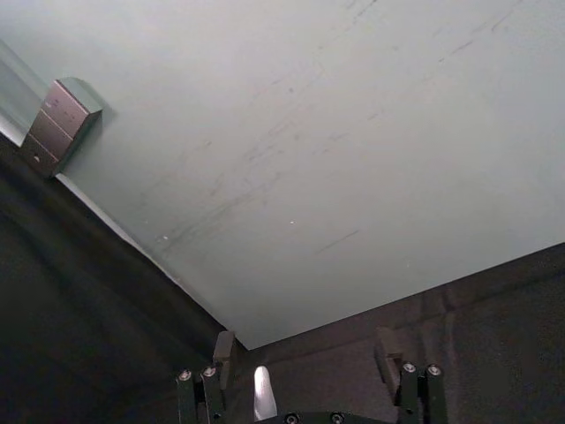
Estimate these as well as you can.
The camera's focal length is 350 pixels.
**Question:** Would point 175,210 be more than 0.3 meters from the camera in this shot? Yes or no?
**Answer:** Yes

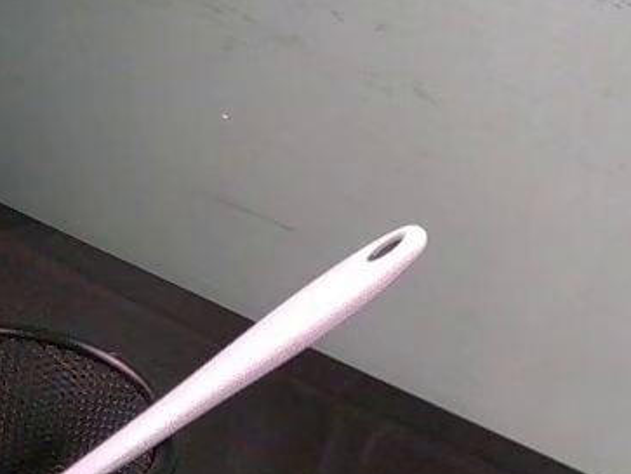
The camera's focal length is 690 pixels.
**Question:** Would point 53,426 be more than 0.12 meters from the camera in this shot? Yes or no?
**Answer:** Yes

